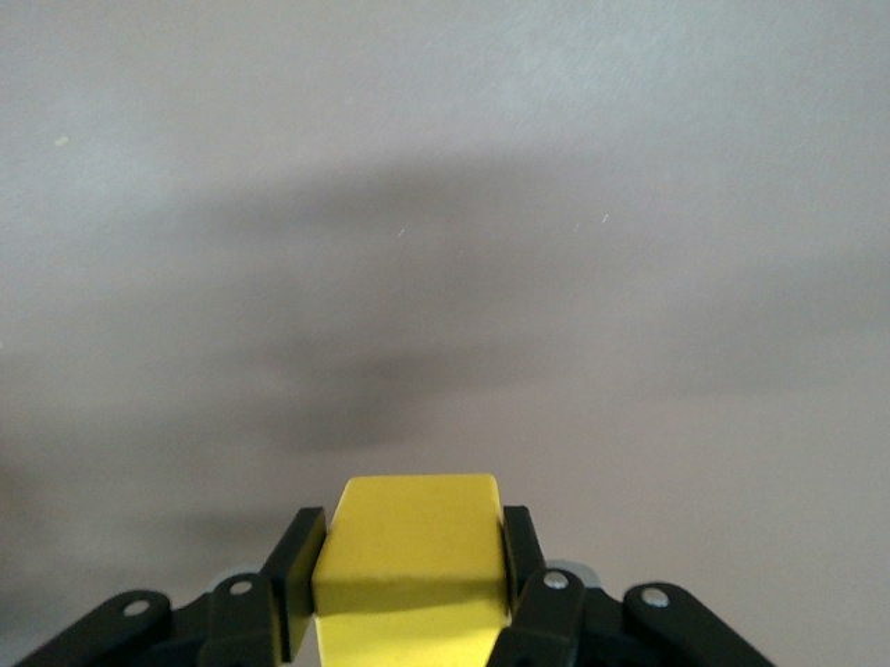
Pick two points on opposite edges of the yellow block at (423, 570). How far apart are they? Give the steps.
Physical size: about 4.7 cm
Endpoints: (313, 570), (508, 570)
Apparent size = 508 - 313 = 195 px
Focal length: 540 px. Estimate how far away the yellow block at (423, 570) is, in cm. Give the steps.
Distance = focal length * physical size / apparent size = 540 * 4.7 / 195 = 13.0 cm
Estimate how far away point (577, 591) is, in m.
0.110
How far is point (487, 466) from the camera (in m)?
0.361
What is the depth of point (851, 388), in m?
0.320
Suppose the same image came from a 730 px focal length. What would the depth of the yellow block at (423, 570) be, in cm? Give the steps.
Distance = focal length * physical size / apparent size = 730 * 4.7 / 195 = 17.6 cm
